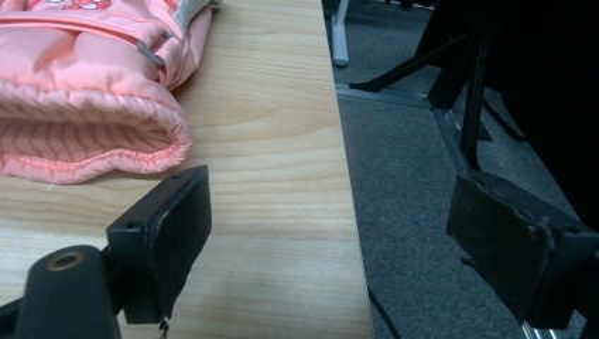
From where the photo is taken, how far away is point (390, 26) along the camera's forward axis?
1806 mm

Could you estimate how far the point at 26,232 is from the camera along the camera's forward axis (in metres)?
0.114

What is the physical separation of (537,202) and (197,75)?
182 millimetres

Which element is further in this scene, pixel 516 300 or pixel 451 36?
pixel 451 36

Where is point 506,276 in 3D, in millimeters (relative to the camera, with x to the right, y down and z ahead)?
(48, 25, 71)

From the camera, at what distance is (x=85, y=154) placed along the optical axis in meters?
0.123

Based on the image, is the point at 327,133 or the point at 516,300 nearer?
the point at 516,300

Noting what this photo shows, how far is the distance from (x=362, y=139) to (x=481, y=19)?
560 mm

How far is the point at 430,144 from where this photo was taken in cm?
113.0

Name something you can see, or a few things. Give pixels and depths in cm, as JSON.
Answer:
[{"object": "floor", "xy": [416, 212], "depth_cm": 91.8}]

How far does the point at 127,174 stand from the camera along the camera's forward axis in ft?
0.447

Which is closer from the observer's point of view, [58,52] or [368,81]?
[58,52]

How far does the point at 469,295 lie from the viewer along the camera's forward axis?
2.535 feet

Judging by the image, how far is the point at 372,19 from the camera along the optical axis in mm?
1837

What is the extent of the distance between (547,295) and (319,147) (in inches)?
4.58

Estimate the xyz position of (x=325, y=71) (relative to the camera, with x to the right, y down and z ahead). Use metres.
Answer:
(0.019, -0.069, 0.217)

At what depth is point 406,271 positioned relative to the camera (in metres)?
0.791

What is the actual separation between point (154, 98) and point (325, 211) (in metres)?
0.083
